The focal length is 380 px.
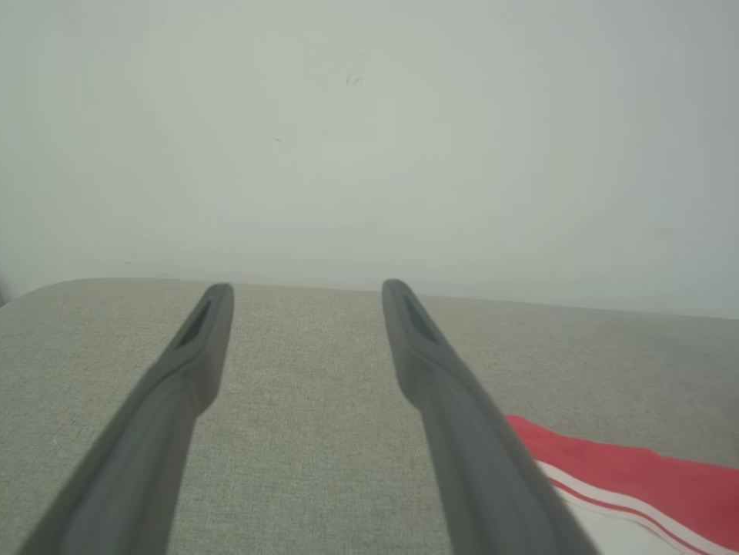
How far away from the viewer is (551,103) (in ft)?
1.881

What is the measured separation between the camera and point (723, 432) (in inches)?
12.67

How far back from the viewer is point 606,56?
0.551 meters

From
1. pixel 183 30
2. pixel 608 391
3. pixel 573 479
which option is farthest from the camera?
pixel 183 30

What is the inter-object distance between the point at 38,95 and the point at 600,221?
93.2cm

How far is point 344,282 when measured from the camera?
0.680 meters

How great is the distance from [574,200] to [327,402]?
1.798ft

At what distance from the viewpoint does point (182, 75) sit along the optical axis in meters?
0.520

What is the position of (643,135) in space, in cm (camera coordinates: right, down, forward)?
(41.8, -21.7, 60.3)

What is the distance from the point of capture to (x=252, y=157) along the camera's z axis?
57.8 cm

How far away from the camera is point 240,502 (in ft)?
0.717

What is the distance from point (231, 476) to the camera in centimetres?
23.2

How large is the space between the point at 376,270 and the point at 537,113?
347 mm

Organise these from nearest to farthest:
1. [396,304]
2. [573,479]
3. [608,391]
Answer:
[396,304]
[573,479]
[608,391]

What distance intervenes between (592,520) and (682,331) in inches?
13.88

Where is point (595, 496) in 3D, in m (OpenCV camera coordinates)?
(0.138, 0.135, 0.245)

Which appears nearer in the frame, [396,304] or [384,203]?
[396,304]

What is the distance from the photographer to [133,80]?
20.37 inches

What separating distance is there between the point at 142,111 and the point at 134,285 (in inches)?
11.32

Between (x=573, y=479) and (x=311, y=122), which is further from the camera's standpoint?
(x=311, y=122)

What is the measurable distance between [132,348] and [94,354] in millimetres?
32

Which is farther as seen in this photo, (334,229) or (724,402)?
(334,229)

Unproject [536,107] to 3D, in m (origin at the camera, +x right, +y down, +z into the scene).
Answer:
(0.246, -0.252, 0.574)
